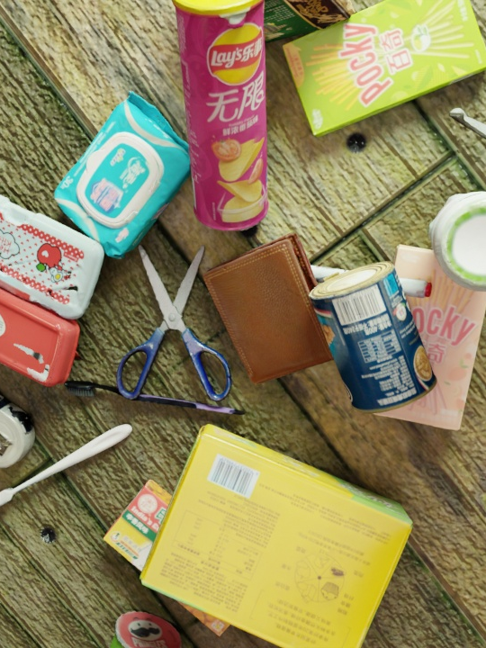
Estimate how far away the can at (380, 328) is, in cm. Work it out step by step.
Edges: (349, 270), (399, 407)
Physical size ≈ 12.4 cm
Apparent size = √((399 − 349)² + (407 − 270)²) = 146 px
Focal length ≈ 830 px
Distance from the camera = focal length × physical size ÷ apparent size = 830 × 12.4 ÷ 146 = 70.5 cm
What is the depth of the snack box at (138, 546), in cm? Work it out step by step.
Edges: (113, 525), (229, 627)
Physical size ≈ 15.8 cm
Apparent size = √((229 − 113)² + (627 − 525)²) = 154 px
Distance from the camera = focal length × physical size ÷ apparent size = 830 × 15.8 ÷ 154 = 85.2 cm
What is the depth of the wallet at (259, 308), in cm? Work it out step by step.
Edges: (248, 251), (300, 370)
Physical size ≈ 12.1 cm
Apparent size = √((300 − 248)² + (370 − 251)²) = 130 px
Distance from the camera = focal length × physical size ÷ apparent size = 830 × 12.1 ÷ 130 = 77.3 cm
